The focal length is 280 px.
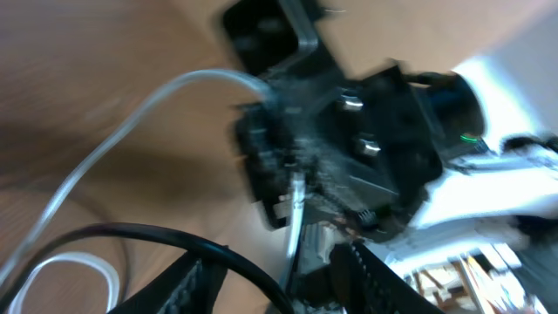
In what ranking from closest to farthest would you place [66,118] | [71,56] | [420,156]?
[420,156] → [66,118] → [71,56]

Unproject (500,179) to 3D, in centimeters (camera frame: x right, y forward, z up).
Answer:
(20.8, 26.6, -2.1)

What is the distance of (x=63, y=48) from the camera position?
45.2cm

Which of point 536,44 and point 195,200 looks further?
point 536,44

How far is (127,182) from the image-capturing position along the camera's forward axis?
402 millimetres

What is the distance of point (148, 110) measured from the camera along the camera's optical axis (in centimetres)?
51.3

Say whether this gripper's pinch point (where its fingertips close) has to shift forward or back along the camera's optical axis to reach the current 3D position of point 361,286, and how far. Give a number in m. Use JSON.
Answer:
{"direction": "back", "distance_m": 0.029}

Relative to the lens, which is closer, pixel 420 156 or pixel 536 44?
pixel 420 156

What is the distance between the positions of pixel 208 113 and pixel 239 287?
1.244 ft

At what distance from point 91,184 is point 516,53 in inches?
151.13

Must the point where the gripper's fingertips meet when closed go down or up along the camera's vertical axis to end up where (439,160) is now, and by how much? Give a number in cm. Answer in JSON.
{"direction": "up", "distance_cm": 3.2}

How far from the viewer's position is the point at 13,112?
34.3 centimetres

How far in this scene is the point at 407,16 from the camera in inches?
29.93

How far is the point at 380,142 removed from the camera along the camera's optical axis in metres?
0.137

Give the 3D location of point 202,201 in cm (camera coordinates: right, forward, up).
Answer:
(-13.4, 48.3, -7.6)

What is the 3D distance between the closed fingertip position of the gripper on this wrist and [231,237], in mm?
411

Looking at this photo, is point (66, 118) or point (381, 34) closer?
point (66, 118)

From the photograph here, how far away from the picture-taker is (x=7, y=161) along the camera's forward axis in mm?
311

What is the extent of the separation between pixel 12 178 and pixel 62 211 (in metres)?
0.059

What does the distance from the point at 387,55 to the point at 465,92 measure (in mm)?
702

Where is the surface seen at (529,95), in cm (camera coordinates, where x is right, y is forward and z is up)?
(272.1, 306.7, 67.8)

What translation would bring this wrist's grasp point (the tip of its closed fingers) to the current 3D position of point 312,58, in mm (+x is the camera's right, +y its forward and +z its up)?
(17, 50, 84)

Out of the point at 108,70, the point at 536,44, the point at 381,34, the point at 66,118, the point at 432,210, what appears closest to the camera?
the point at 432,210

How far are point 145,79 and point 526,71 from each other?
3.788m

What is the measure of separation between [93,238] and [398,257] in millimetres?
394

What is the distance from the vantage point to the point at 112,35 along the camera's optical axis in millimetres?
555

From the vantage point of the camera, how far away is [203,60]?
0.772m
